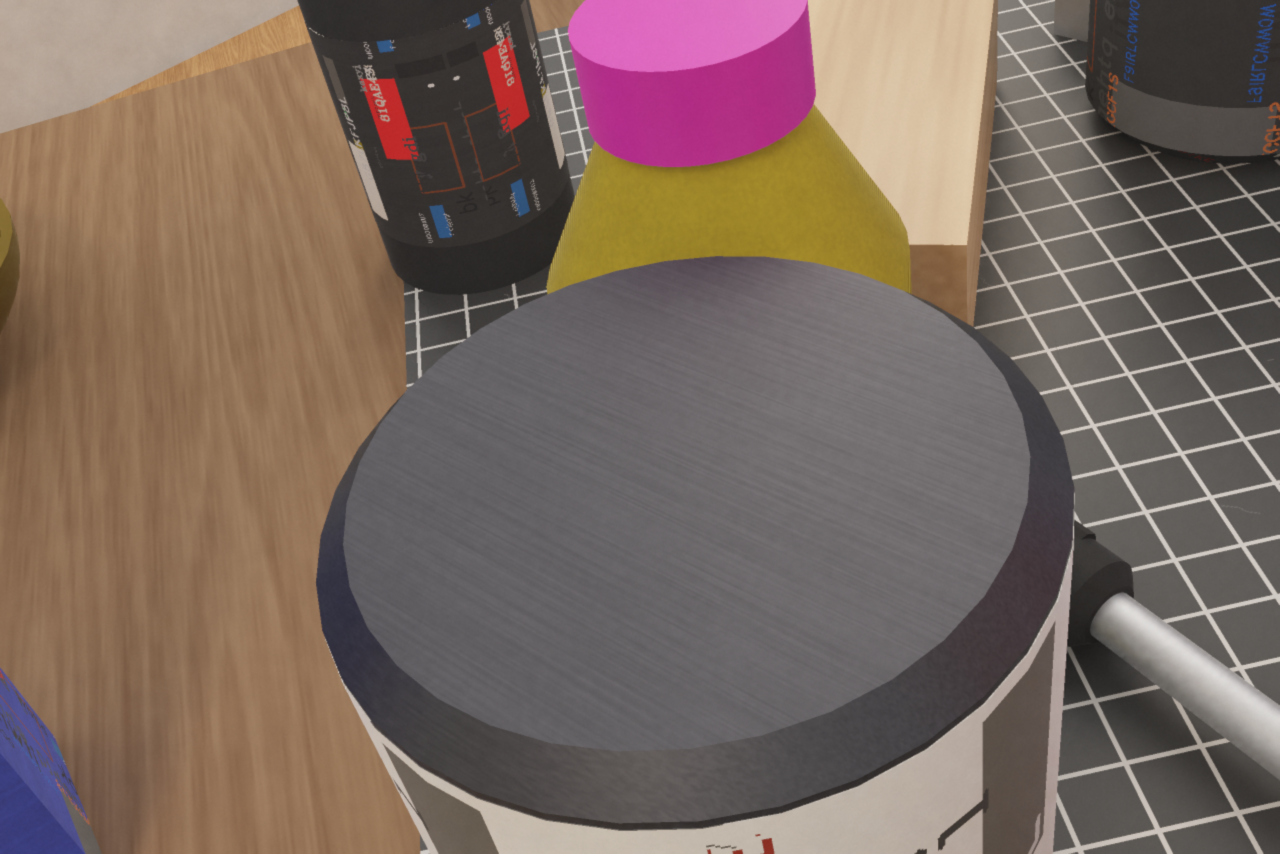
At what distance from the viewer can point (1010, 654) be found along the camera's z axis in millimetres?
113

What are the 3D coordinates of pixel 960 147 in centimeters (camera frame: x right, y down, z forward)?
(7.0, -6.1, 29.6)

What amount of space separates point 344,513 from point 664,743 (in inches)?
1.73

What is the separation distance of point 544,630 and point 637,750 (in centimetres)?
1.6

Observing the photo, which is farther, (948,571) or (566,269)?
(566,269)

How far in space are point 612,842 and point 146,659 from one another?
19.3 centimetres

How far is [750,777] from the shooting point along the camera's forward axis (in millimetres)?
107

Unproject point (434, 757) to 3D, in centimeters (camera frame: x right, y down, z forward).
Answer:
(-1.7, 2.8, 11.5)

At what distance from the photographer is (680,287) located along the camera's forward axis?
15.2cm

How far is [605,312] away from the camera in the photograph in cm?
15.1

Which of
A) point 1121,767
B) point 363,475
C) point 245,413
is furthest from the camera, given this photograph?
point 245,413

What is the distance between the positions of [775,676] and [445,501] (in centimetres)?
3.9

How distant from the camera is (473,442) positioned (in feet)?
0.455

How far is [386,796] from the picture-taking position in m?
0.242

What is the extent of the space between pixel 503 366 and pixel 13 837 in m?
0.131

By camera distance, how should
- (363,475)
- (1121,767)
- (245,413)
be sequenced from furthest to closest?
1. (245,413)
2. (1121,767)
3. (363,475)

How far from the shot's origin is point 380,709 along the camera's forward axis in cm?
11.9

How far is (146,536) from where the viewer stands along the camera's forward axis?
0.996 ft

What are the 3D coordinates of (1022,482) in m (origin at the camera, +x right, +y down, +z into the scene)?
(0.034, 0.005, 0.122)

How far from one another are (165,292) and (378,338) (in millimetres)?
74

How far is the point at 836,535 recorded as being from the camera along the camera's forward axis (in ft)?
0.398

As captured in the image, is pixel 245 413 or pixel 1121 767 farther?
pixel 245 413
